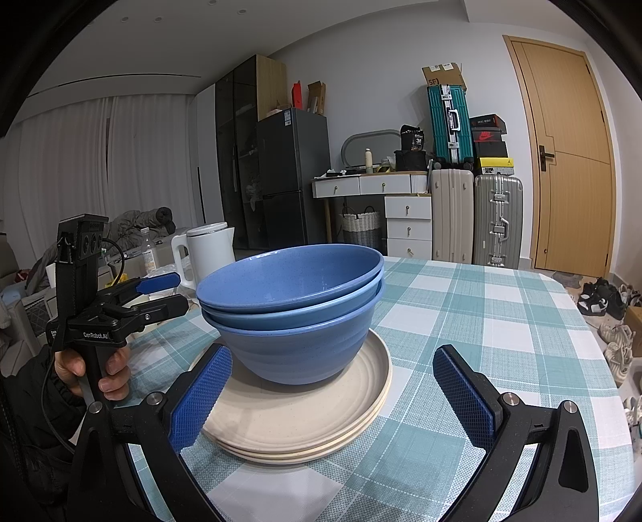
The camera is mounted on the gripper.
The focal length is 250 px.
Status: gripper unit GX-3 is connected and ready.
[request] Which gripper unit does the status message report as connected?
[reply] The status message reports that unit GX-3 is connected.
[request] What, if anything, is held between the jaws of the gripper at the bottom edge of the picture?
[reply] Nothing; the jaws are open.
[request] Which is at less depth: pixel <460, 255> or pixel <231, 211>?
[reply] pixel <460, 255>
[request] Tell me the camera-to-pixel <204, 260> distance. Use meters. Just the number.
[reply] 0.69
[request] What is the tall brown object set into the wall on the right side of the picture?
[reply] It is a closed wooden door with a dark handle.
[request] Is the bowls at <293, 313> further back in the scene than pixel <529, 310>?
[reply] nope
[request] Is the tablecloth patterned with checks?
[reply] Yes, the tablecloth has a checked pattern.
